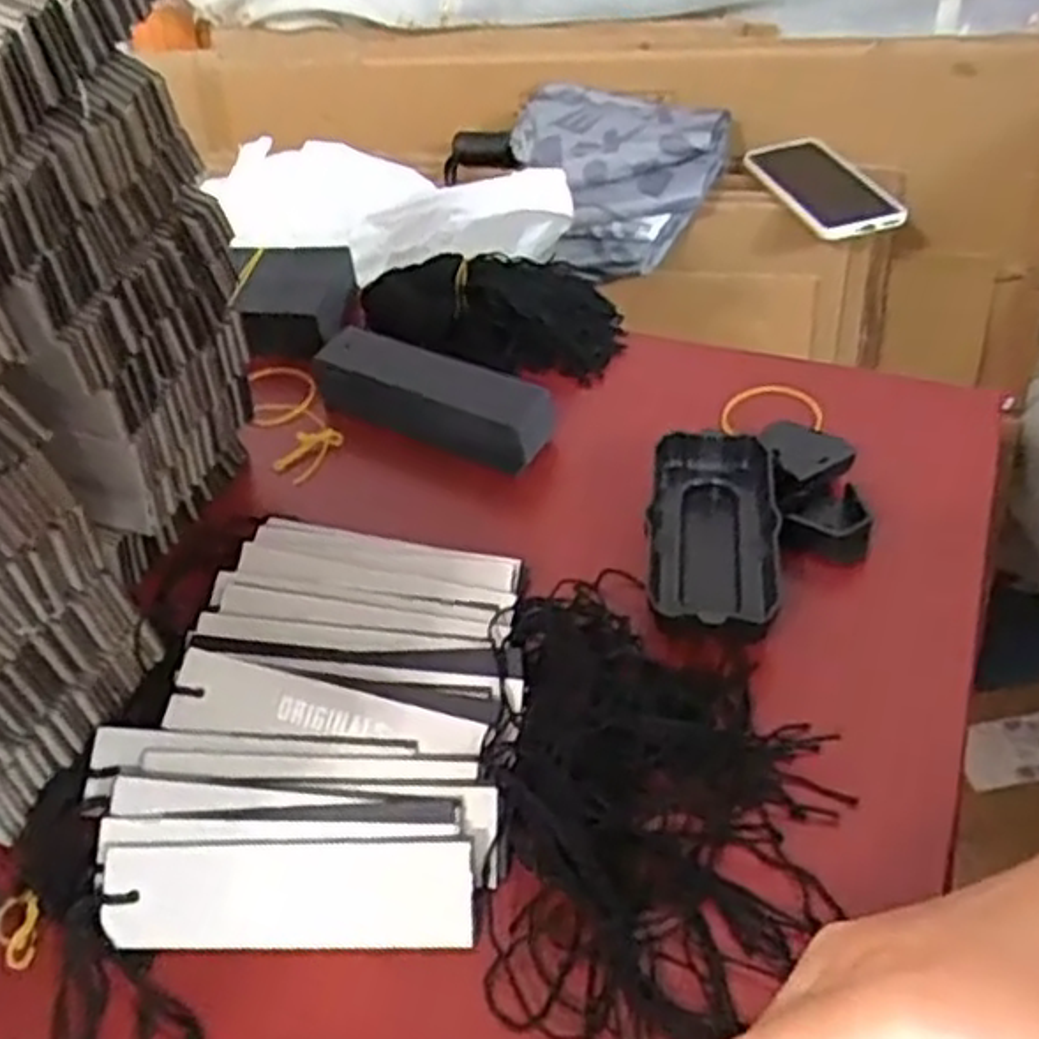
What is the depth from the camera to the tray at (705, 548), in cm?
45.8
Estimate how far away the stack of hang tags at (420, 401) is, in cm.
54.7
